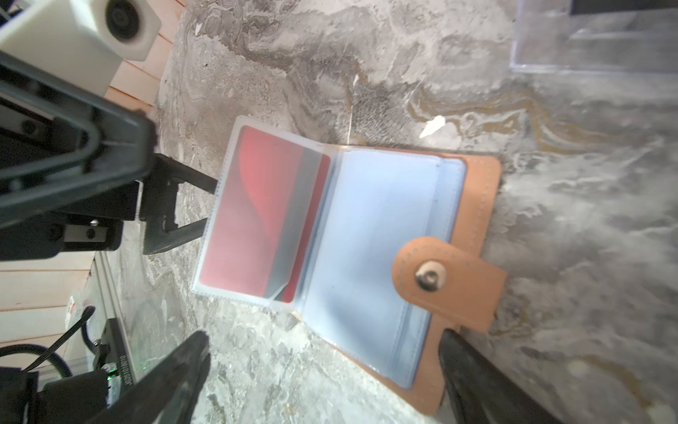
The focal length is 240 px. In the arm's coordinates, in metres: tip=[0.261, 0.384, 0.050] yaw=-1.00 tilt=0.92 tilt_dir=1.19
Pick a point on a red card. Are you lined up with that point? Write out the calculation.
Red card: pixel (256, 217)
Where the gripper would land if lowered straight down: (360, 331)
Error right in the picture: about -0.043 m
Error up in the picture: about 0.053 m
Picture right, in the arm's axes = (cos(yaw), sin(yaw)) = (cos(-1.00), sin(-1.00)) = (0.540, -0.841)
Picture up, in the arm's axes = (-sin(yaw), cos(yaw)) = (0.841, 0.540)
Move = error right * picture right + error up * picture up = -0.043 * (0.540, -0.841) + 0.053 * (0.841, 0.540) = (0.021, 0.065) m
New position = tip + move = (0.261, 0.384) + (0.021, 0.065) = (0.282, 0.449) m
Distance to move = sqrt(0.021^2 + 0.065^2) = 0.068 m
Lined up (within 0.02 m)? 0.068 >= 0.02, so no
